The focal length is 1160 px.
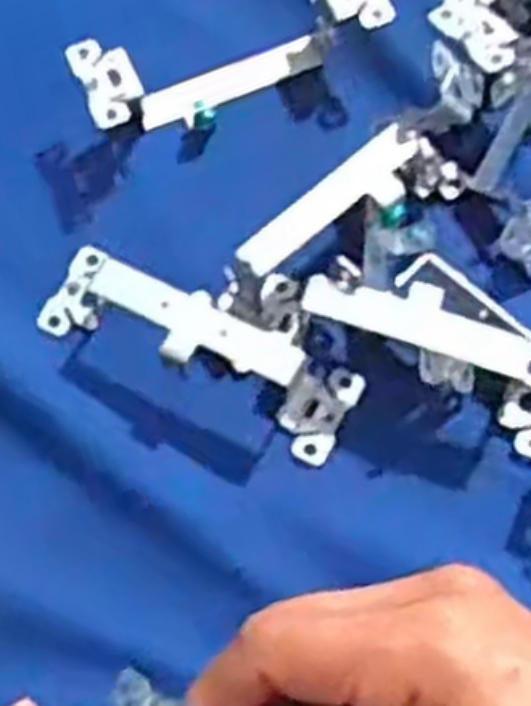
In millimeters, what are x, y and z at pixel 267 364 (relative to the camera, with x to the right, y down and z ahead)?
(1, 4, 351)

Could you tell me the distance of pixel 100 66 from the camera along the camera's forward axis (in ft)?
1.272

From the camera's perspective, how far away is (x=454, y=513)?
0.362 meters

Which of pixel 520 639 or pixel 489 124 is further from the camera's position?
pixel 489 124

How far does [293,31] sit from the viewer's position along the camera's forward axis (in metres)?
0.422

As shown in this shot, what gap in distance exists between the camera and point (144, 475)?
363 mm

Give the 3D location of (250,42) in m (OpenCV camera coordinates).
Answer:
(-0.006, -0.110, 0.422)

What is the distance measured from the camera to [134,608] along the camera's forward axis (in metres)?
0.347

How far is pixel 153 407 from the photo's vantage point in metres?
0.373

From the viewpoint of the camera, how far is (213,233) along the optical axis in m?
0.397

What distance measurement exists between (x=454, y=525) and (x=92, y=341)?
13.1 centimetres

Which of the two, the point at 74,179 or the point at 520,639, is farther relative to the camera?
the point at 74,179

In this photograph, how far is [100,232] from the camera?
15.66 inches

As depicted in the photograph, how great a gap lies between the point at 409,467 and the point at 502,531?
0.113 feet

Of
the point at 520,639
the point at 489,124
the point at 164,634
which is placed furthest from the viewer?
the point at 489,124

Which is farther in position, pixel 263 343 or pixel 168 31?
pixel 168 31

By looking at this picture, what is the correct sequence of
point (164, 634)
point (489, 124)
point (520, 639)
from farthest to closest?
1. point (489, 124)
2. point (164, 634)
3. point (520, 639)

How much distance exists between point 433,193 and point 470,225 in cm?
1.7

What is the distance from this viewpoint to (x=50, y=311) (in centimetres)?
38.4

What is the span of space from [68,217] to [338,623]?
7.25 inches

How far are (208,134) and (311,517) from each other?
0.462ft

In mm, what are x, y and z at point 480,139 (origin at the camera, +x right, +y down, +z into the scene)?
(72, -72, 402)
